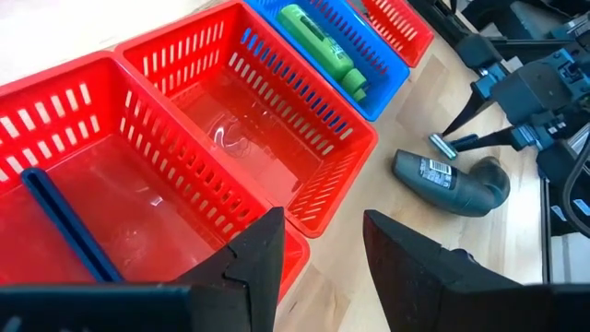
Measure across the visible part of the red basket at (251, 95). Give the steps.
Physical span ≈ 15.2 cm
Edges: (174, 23), (345, 194)
Span in the image = sqrt((345 - 174)^2 + (194 - 23)^2) = 242 px
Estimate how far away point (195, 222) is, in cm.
19.5
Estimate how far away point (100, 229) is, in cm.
16.8
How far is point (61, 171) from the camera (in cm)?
17.0
